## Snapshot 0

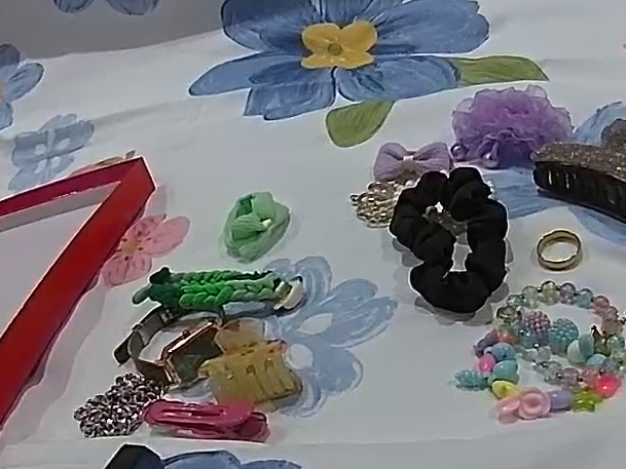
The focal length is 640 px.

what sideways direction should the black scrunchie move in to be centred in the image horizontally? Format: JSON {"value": "left"}
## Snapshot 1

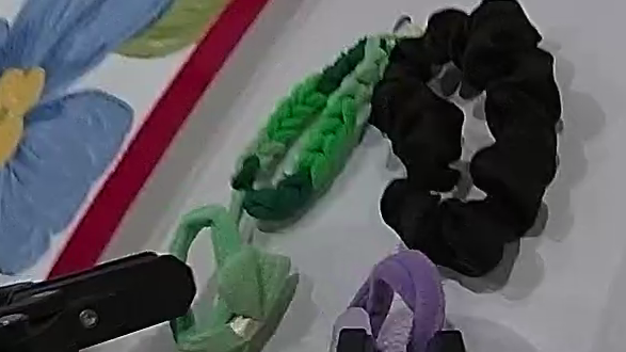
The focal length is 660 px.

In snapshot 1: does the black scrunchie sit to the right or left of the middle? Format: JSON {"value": "right"}
